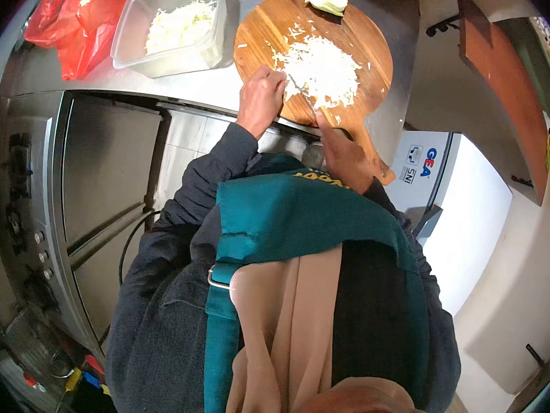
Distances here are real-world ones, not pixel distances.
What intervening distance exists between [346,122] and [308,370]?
14.93 inches

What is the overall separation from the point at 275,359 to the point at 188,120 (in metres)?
1.297

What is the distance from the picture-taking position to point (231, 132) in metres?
0.304

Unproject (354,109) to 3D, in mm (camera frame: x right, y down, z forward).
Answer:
(148, -182, 348)

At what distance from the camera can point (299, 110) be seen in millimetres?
345

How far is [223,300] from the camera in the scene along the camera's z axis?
5.53 inches

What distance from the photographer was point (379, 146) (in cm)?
39.2

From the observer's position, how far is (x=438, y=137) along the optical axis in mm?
481

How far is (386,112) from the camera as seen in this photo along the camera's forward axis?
371mm

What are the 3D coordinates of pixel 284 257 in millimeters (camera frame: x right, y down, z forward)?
(8, 41, 170)

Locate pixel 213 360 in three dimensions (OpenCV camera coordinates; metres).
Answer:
(-0.042, 0.103, 0.111)

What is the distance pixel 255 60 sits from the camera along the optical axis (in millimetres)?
312

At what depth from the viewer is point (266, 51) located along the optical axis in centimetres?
30.8

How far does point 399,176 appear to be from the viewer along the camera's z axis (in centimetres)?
65.4

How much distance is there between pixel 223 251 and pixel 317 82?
1.064 ft
